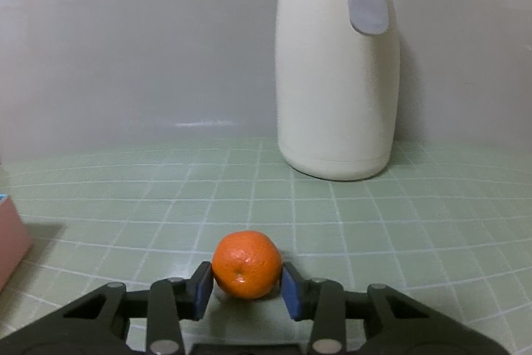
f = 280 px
1. depth of the tall cream thermos jug
In cm, please. Use a full sentence.
The tall cream thermos jug lies at roughly 19.7 centimeters from the camera.
2. The green gridded tabletop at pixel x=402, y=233 is how far from the camera (cm)? Use a full sentence.
The green gridded tabletop is at a depth of 18.7 centimeters.
3. Camera distance of the small orange mandarin (cm)? Use a full sentence.
Measured from the camera, the small orange mandarin is 12.3 centimeters away.
4. What's the small orange mandarin's width (cm)? Use a full sentence.
In reality, the small orange mandarin is 3.4 centimeters wide.
